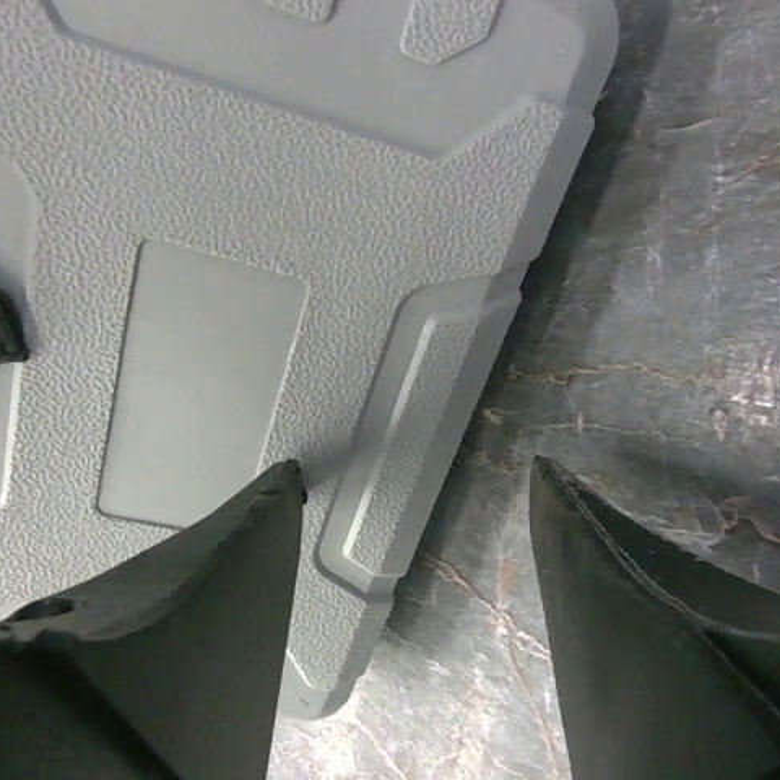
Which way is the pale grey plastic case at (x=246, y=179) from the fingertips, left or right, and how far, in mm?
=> Looks like 31mm to the left.
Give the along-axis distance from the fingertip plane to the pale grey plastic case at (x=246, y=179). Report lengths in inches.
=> Roughly 1.1in.
